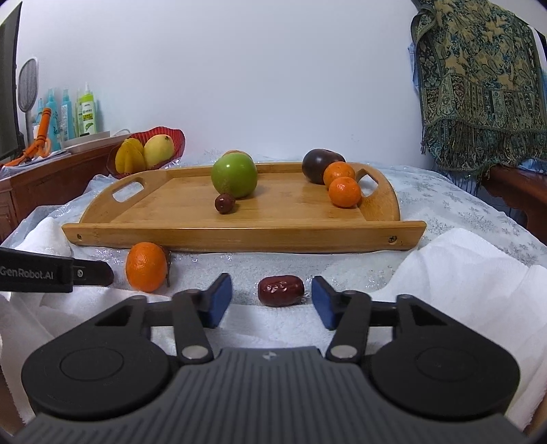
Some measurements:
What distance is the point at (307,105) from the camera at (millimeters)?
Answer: Its depth is about 699 mm.
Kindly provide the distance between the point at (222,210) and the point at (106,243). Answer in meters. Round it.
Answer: Straight line: 0.13 m.
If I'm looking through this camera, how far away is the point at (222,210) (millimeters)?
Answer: Estimated at 271 mm.
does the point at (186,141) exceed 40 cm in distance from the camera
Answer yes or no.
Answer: Yes.
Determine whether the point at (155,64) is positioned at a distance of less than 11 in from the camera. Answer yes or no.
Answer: No.
